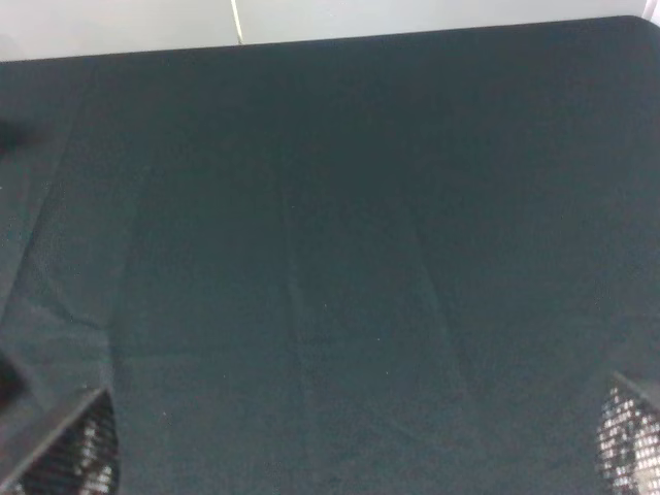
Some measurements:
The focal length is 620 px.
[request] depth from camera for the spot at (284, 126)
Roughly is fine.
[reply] The spot at (284, 126) is at a depth of 55 cm.
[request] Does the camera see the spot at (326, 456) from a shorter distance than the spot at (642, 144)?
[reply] yes
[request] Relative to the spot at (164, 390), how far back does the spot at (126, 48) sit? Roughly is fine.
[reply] The depth of the spot at (126, 48) exceeds that of the spot at (164, 390) by 25 cm.
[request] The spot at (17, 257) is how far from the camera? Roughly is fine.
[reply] The depth of the spot at (17, 257) is 47 cm.
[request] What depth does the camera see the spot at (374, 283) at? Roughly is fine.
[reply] Seen from the camera, the spot at (374, 283) lies at a depth of 43 cm.
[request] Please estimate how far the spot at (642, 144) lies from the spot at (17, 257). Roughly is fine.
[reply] Straight-line distance, the spot at (642, 144) to the spot at (17, 257): 50 cm.
